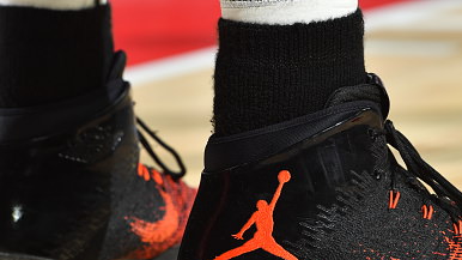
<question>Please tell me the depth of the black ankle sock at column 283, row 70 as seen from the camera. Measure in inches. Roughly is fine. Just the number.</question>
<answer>52</answer>
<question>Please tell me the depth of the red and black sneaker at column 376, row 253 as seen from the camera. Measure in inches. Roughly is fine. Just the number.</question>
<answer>52</answer>
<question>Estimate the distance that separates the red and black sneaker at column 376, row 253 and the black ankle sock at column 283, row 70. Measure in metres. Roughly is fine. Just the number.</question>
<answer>0.14</answer>
